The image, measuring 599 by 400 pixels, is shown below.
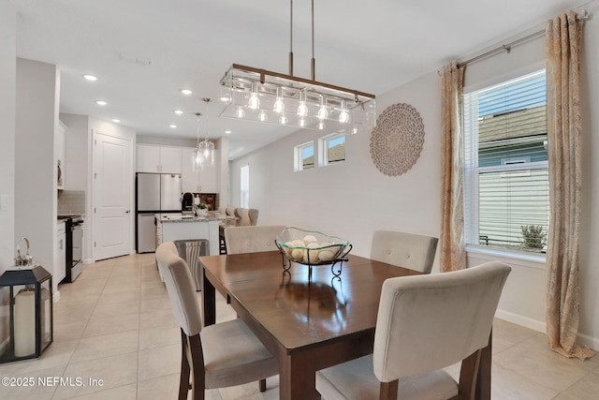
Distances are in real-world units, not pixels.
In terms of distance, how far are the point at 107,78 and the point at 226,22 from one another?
204 centimetres

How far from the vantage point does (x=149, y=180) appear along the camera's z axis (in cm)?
625

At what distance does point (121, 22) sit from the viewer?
7.93 ft

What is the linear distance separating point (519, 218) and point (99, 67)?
4652 millimetres

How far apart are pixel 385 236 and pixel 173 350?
71.7 inches

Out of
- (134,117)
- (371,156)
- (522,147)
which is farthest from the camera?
(134,117)

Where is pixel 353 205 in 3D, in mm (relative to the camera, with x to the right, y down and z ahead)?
(843, 88, 4543)

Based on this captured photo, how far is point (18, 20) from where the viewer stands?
2379 mm

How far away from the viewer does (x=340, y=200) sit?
16.0 feet

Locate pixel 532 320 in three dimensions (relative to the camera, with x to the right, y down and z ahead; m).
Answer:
(2.03, 1.05, 2.53)

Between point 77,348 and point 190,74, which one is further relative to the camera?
point 190,74

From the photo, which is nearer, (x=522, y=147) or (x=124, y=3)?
(x=124, y=3)

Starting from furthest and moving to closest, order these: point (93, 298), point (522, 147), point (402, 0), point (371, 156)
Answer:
point (371, 156), point (93, 298), point (522, 147), point (402, 0)

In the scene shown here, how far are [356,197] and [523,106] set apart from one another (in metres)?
2.31

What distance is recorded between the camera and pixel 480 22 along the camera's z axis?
241 cm

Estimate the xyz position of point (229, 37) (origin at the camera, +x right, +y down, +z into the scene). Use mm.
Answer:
(-642, -1491, 2670)

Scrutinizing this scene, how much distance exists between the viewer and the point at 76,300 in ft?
10.7

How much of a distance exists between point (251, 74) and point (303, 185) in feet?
14.1

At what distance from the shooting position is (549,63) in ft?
7.53

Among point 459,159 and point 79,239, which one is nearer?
point 459,159

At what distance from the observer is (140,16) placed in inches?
92.1

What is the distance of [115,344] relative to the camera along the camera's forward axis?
2.29 m

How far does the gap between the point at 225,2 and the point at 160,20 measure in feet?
2.08
